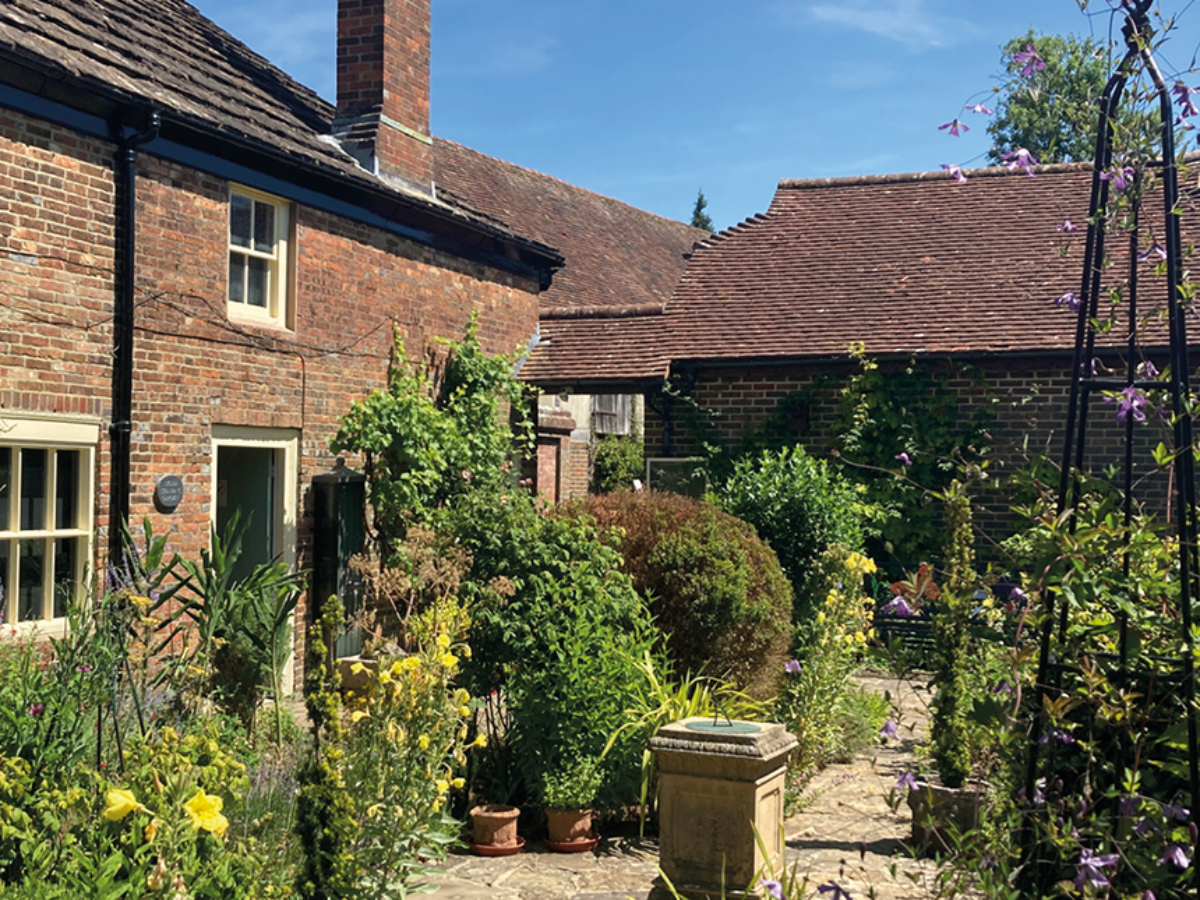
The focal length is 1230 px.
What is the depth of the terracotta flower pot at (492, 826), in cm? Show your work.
Opposite edges: (470, 814), (519, 814)
Physical span ≈ 27.5 cm
Apparent span = 519 - 470 = 49 px
Depth = focal length · physical span / apparent span = 1230 · 27.5 / 49 = 690.3 cm
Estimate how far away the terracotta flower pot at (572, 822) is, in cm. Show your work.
Opposite edges: (544, 812), (593, 812)
Physical span ≈ 27.6 cm
Apparent span = 593 - 544 = 49 px
Depth = focal length · physical span / apparent span = 1230 · 27.6 / 49 = 692.8 cm
